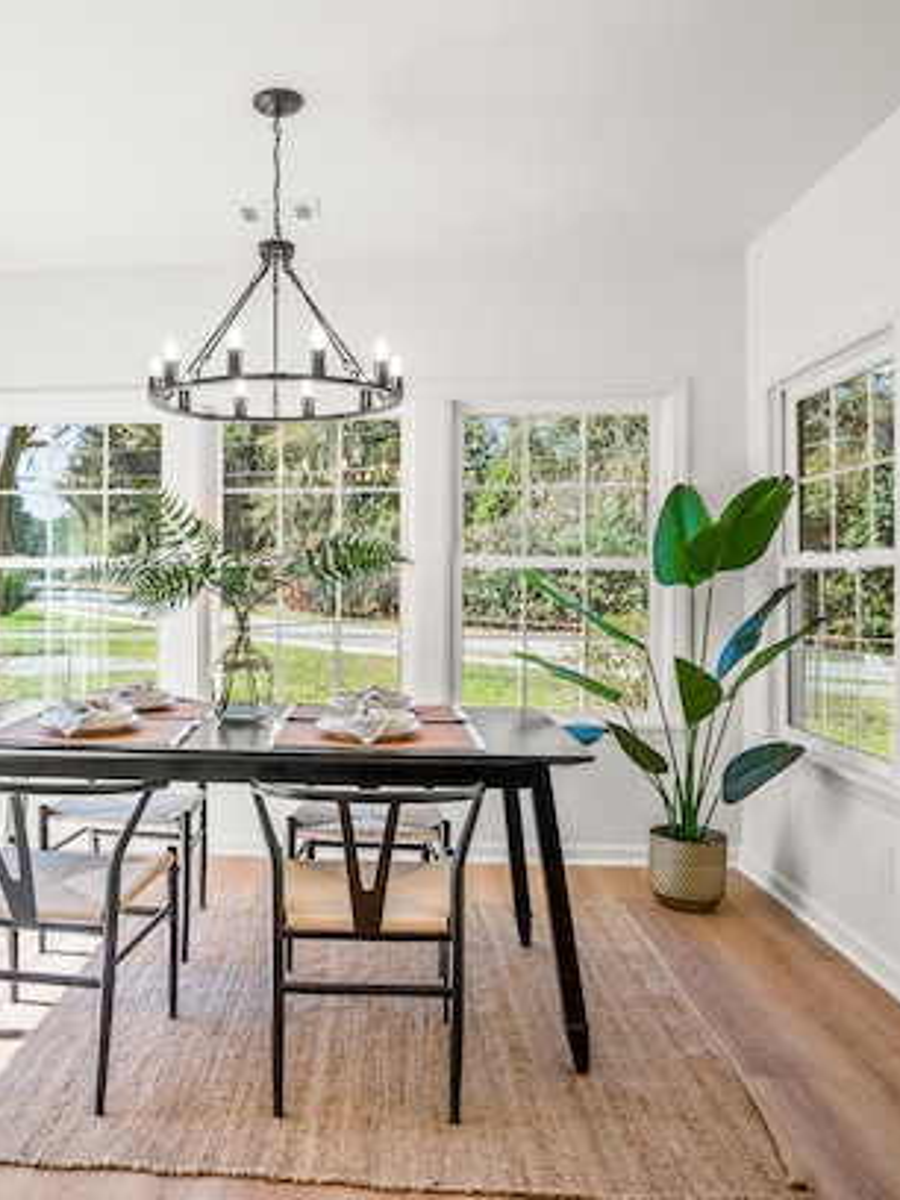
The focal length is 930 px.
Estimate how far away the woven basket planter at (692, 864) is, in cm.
343.6
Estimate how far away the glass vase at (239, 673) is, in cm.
283.2
